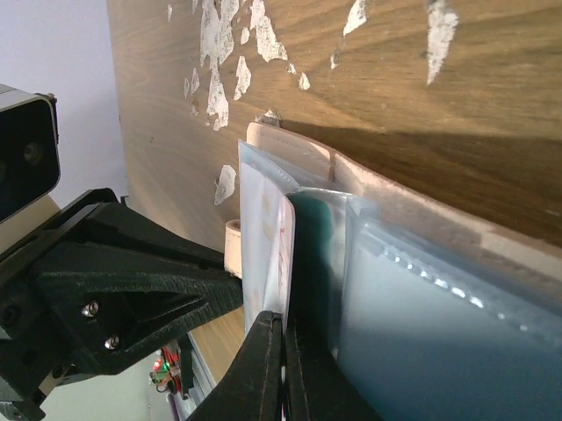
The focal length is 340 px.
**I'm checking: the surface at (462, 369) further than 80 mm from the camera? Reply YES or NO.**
NO.

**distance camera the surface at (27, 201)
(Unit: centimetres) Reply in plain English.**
Seen from the camera, the surface at (27, 201) lies at a depth of 14.1 cm.

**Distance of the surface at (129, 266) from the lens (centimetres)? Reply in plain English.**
The surface at (129, 266) appears at a camera distance of 13.9 cm.

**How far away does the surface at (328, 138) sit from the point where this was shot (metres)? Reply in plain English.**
The distance from the camera to the surface at (328, 138) is 0.095 m.

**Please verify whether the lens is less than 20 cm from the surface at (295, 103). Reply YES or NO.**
YES.

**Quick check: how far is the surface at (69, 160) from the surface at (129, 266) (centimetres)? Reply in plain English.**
The straight-line distance between the surface at (69, 160) and the surface at (129, 266) is 51.5 cm.

